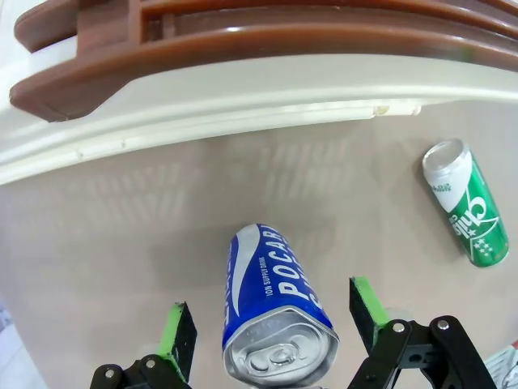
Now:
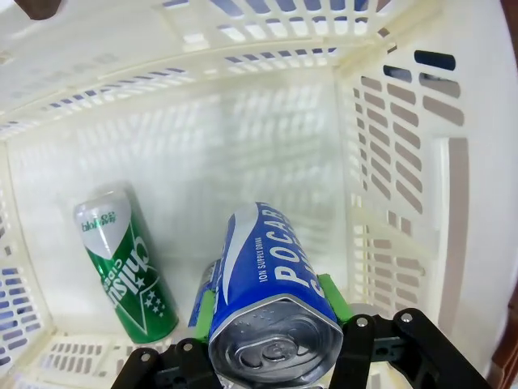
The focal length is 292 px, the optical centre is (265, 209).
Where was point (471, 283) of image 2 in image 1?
out of view
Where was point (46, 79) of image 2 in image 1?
out of view
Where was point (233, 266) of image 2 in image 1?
moved
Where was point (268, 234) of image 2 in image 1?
moved
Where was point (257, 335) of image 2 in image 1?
moved
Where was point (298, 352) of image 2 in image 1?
moved
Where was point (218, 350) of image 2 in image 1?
on the gripper
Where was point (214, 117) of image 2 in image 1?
out of view
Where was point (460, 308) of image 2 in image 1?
out of view
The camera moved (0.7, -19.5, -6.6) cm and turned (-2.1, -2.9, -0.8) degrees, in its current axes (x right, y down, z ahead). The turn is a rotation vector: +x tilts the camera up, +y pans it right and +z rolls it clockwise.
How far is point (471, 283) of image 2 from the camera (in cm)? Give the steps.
In image 1: out of view, so can't triangulate
Estimated depth ≈ 10.4 cm
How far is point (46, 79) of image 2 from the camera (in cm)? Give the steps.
In image 1: out of view, so can't triangulate
Estimated depth ≈ 11.3 cm
